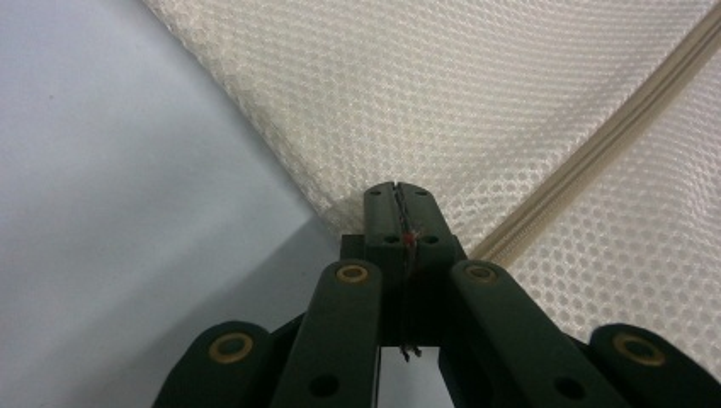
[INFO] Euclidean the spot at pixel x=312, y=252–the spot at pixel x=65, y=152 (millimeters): 70
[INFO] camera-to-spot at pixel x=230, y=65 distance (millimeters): 106
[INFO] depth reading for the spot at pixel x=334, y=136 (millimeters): 110
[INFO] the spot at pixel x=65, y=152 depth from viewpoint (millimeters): 95
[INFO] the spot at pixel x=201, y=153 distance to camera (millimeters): 103
